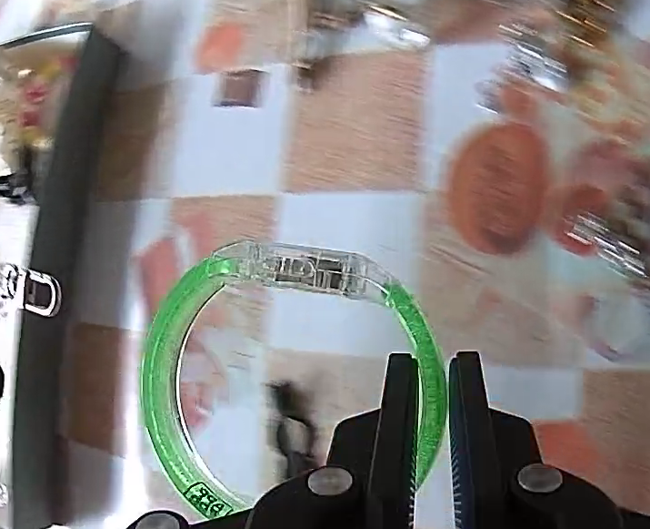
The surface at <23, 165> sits 31 cm from the camera.
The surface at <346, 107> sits 24 cm from the camera.
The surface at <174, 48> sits 29 cm from the camera.
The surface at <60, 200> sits 28 cm from the camera.
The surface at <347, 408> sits 22 cm from the camera.
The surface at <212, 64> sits 28 cm from the camera.
